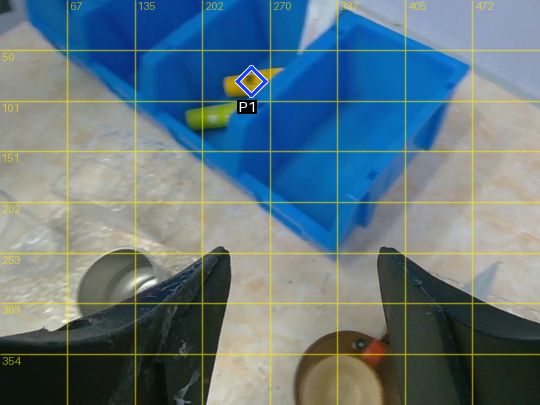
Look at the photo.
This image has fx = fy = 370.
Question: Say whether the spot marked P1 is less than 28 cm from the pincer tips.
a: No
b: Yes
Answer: a

